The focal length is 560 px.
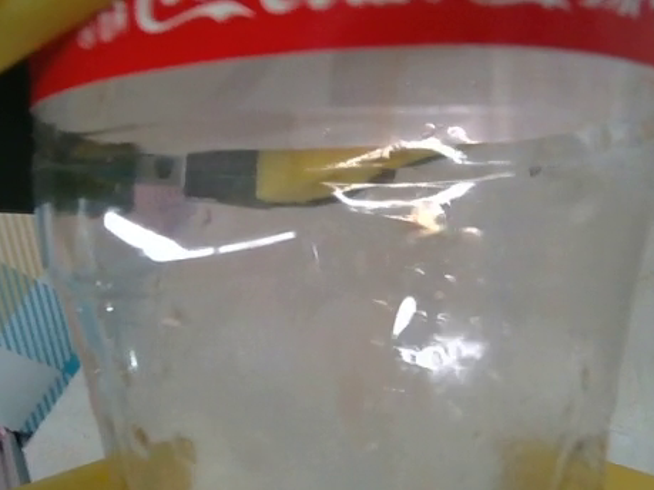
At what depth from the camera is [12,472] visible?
23.76 inches

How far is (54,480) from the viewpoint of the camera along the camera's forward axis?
3.01 inches

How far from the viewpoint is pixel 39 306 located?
65.1cm

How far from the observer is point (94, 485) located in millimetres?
75

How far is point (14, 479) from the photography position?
59.0cm

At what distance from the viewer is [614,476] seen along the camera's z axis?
75mm

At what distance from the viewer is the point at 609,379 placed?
0.850 ft
